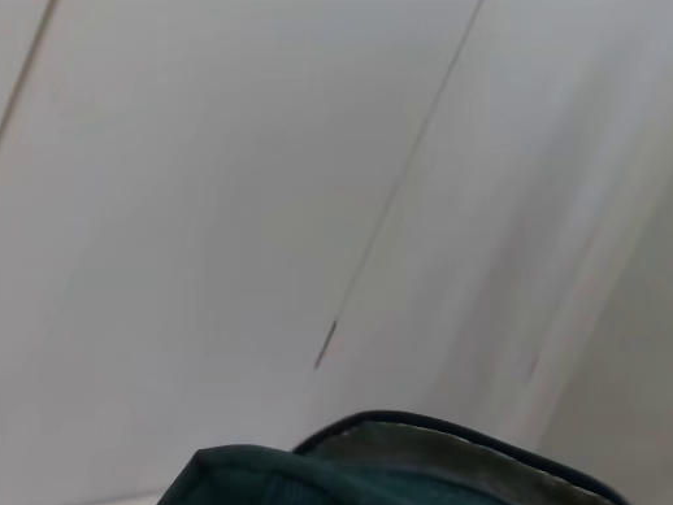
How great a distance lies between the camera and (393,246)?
70.9cm

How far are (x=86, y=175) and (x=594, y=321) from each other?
1.384 metres

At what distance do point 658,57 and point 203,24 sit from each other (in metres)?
0.928

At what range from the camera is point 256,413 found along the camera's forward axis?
0.634 metres

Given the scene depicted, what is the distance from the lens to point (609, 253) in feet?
4.761

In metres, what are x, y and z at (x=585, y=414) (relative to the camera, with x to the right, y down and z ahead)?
(0.500, 0.327, 1.619)

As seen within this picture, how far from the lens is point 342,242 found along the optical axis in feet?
2.070

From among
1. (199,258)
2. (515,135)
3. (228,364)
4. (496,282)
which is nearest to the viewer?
(199,258)

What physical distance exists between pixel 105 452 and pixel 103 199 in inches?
7.14

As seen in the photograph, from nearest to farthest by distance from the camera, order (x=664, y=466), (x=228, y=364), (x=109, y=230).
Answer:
(x=109, y=230) → (x=228, y=364) → (x=664, y=466)

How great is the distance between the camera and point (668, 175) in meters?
1.591

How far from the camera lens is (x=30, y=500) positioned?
0.462 metres

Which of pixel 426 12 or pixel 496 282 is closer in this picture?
pixel 426 12

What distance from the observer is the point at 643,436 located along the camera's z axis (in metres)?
1.559

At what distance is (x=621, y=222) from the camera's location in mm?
1423

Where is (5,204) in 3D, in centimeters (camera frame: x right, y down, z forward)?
(-15.2, -2.2, 36.2)

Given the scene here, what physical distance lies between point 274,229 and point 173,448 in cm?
17.2

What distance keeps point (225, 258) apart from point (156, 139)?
0.115 meters

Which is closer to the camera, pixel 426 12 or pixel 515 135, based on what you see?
pixel 426 12

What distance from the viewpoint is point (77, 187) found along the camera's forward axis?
391mm

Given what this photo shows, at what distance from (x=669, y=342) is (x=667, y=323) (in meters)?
0.036

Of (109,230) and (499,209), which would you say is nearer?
(109,230)

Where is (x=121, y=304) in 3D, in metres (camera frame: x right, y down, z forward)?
(-0.123, 0.030, 0.452)
